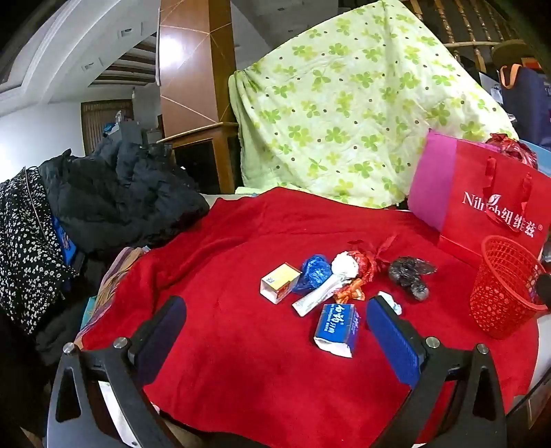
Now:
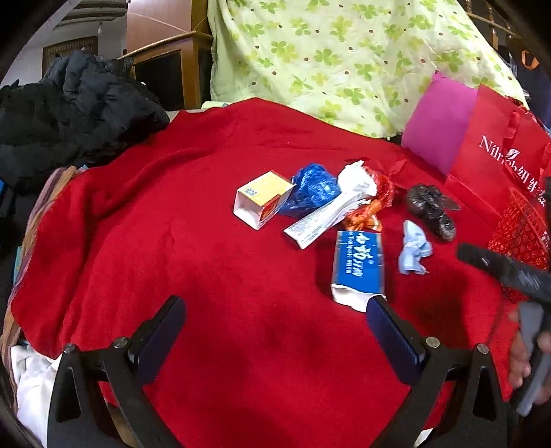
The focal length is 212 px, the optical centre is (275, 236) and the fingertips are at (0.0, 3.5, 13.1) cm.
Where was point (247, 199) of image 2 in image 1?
[267, 285]
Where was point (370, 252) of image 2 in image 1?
[343, 317]
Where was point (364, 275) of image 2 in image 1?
[335, 332]
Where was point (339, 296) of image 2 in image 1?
[322, 345]
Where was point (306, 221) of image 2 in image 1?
[305, 298]
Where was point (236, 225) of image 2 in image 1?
[262, 300]
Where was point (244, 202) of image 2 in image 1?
[267, 286]
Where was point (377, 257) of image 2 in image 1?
[347, 320]
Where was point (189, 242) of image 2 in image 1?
[231, 311]
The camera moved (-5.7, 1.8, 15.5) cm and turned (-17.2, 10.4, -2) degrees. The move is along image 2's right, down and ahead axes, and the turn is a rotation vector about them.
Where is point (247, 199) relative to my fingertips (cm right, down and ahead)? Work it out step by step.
Match in image 1: (267, 285)
Lens distortion: too large to triangulate
Depth by eye ≈ 27.3 cm
Right of the camera = (x − centre x) × depth ÷ focal length = (247 − 275) × 27.3 ÷ 212 = -3.6 cm
Down from the camera = (y − centre y) × depth ÷ focal length = (199 − 236) × 27.3 ÷ 212 = -4.8 cm
From the fingertips = (right, down, depth) − fingertips = (-3.6, -4.8, 27.3) − (0.0, 3.5, 13.1) = (-3.6, -8.3, 14.2) cm
Between the fingers? no
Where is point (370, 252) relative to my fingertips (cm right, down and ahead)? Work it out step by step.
Match in image 1: (343, 317)
Lens distortion: small
Without the rotation = (343, 317) rotated by (17.2, -10.4, 2) degrees = (298, 249)
Shift in x = 298 − 370 = -72 px
Pixels from centre = 298 − 275 = 23 px
Depth = (focal length × move right − pixels from centre × move ahead) ÷ shift = (212 × (-5.7) − 23 × 15.5) ÷ (-72) = (-1208.4 − 356.5) ÷ (-72) = -1564.9 ÷ (-72) = 21.7 cm
Right of the camera ≈ 10.6 cm
Down from the camera ≈ 1.8 cm
From the fingertips = (right, down, depth) − fingertips = (10.6, 1.8, 21.7) − (0.0, 3.5, 13.1) = (10.6, -1.7, 8.6) cm
Between the fingers? no
